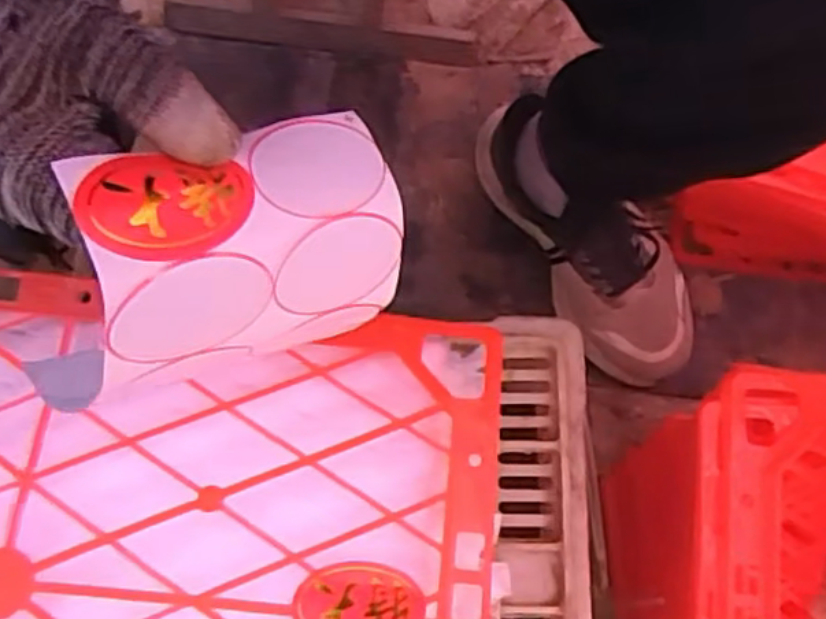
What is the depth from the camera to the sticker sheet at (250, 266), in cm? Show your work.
Edge pixels: (96, 273), (400, 202)
True span parallel to the image plane ≈ 10.9 cm
Span in pixels = sqrt((400 - 96)^2 + (273 - 202)^2) = 312 px
Focal length ≈ 860 px
Distance from the camera = focal length * true span / span in pixels = 860 * 10.9 / 312 = 30.0 cm
